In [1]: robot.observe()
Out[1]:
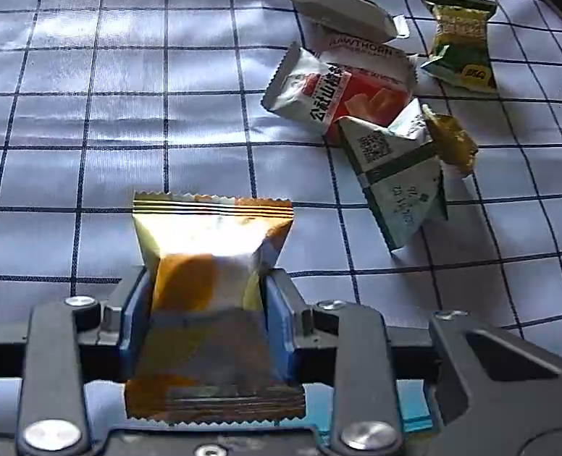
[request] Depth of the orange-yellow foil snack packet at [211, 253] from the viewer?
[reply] 13.8 cm.
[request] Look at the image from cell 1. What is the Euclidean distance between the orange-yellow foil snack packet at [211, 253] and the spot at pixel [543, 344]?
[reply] 19.5 cm.
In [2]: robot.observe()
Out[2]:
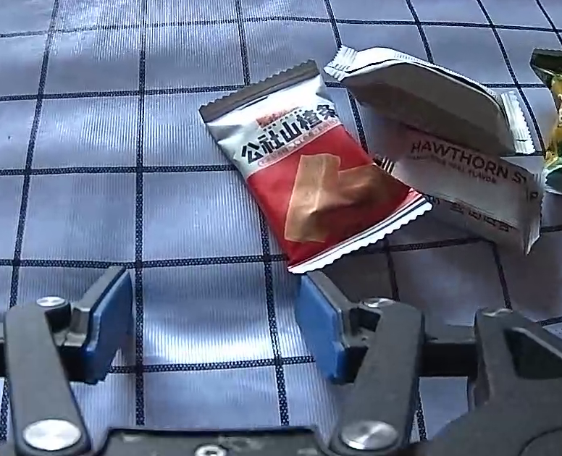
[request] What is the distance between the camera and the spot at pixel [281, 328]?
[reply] 16.6 cm.
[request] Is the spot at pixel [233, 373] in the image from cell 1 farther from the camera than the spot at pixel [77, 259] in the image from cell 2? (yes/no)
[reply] No.
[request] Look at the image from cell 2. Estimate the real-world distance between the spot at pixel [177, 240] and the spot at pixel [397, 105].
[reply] 9.2 cm.
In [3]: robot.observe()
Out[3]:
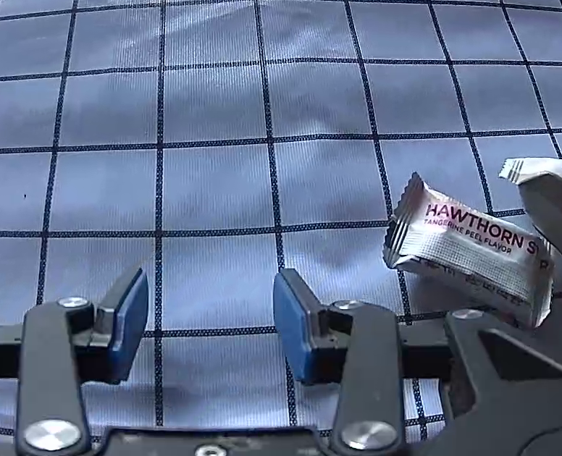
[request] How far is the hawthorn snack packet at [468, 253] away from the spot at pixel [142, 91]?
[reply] 13.8 cm.
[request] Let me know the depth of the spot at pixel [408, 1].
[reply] 23.5 cm.
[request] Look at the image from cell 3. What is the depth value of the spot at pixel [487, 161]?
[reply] 20.7 cm.
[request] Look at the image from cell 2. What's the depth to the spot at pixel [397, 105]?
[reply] 19.1 cm.
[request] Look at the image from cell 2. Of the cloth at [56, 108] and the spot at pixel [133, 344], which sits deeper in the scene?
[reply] The cloth at [56, 108].
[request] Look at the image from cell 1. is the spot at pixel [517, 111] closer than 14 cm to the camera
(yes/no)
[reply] No.
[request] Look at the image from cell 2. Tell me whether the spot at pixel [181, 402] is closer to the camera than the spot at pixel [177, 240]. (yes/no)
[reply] Yes.
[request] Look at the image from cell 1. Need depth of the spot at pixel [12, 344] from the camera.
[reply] 8.8 cm.
